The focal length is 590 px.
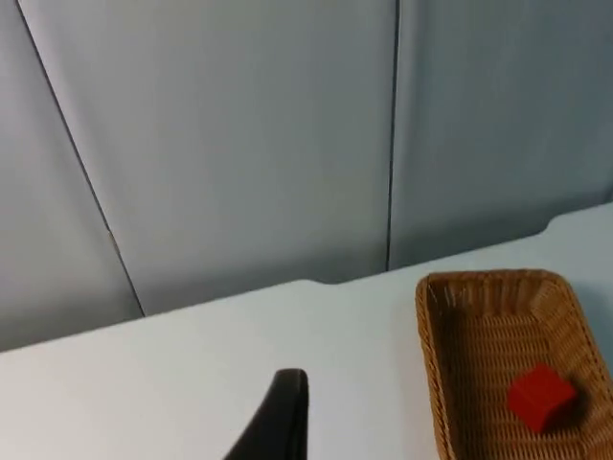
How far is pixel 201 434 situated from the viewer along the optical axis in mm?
716

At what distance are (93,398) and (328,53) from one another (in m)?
0.531

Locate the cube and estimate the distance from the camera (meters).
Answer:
(538, 397), 0.656 meters

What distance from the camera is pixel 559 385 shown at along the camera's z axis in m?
0.663

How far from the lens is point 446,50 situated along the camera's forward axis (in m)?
0.739

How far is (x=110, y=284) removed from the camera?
871 millimetres

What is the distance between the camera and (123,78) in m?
0.660

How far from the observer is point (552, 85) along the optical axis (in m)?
0.804

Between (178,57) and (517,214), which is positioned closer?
(178,57)

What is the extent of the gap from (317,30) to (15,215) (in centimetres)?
44.0

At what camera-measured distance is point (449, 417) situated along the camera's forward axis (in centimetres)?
64.3

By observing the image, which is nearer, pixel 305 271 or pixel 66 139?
pixel 66 139

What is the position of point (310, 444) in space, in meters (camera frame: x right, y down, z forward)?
(0.001, 0.240, 0.695)

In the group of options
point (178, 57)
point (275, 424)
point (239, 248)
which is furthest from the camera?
point (239, 248)

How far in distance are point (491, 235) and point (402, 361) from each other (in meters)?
0.327

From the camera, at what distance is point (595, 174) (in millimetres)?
936

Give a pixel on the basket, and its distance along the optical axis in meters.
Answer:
[433, 364], 0.681 meters

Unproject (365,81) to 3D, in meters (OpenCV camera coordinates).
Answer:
(0.070, -0.201, 0.745)

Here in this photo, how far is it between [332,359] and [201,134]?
34.0 cm
